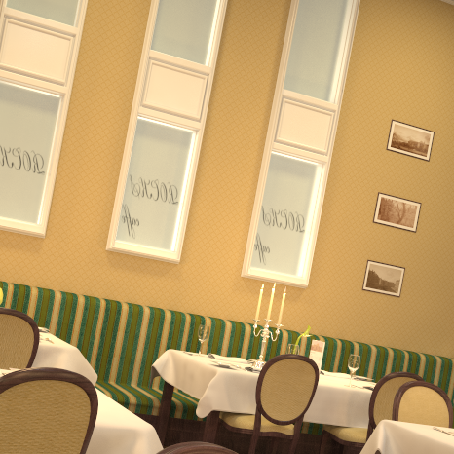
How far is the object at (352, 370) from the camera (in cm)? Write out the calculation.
Opposite edges: (354, 353), (350, 386)
True size ≈ 23.4 cm
Apparent size = √((354 - 350)² + (386 - 353)²) = 33 px
Focal length ≈ 860 px
Depth = focal length · true size / apparent size = 860 · 23.4 / 33 = 609.8 cm
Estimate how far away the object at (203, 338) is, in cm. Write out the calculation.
Opposite edges: (205, 324), (199, 353)
True size ≈ 22.9 cm
Apparent size = √((205 - 199)² + (353 - 324)²) = 30 px
Depth = focal length · true size / apparent size = 860 · 22.9 / 30 = 656.5 cm
